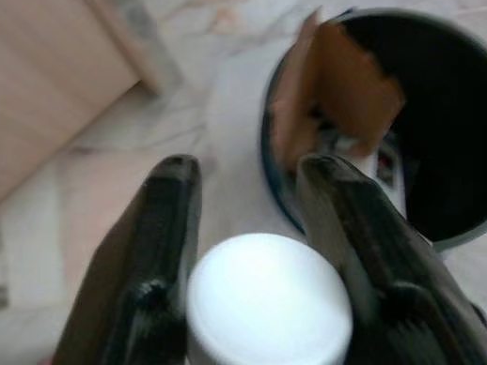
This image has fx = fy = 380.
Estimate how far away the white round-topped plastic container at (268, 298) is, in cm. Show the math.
Real span ≈ 2.6 cm
Edges: (188, 298), (348, 298)
Span in the image = 348 - 188 = 160 px
Depth = focal length × real span / span in the image = 380 × 2.6 / 160 = 6.2 cm
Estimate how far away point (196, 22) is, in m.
0.824
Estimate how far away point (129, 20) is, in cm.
83.5
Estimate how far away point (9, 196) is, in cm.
77.3
